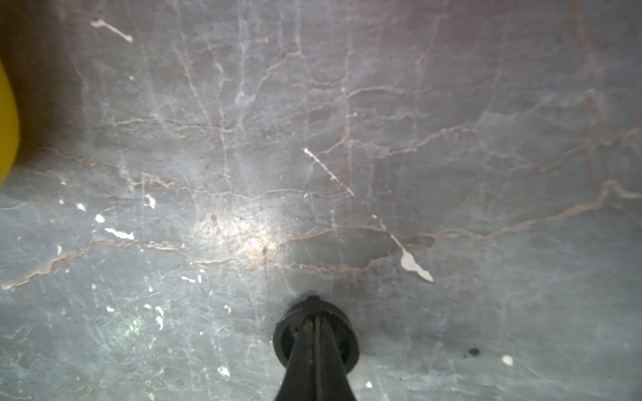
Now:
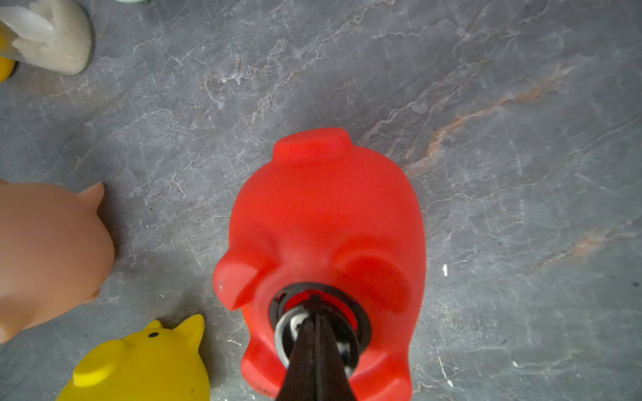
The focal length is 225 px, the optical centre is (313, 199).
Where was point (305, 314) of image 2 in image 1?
moved
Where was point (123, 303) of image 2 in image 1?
out of view
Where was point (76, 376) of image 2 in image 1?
out of view
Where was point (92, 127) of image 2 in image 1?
out of view
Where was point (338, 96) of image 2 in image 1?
out of view
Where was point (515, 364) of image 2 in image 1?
out of view
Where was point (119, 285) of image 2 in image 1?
out of view
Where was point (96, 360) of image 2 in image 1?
out of view
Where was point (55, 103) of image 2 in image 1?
out of view
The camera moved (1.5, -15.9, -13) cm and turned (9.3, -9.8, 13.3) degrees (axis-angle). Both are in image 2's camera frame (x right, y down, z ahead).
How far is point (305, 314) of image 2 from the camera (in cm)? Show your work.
Match in image 1: it moved, so can't triangulate
Estimated depth ≈ 8.3 cm
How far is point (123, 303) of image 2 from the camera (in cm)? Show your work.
Match in image 1: out of view, so can't triangulate
Estimated depth ≈ 25.6 cm
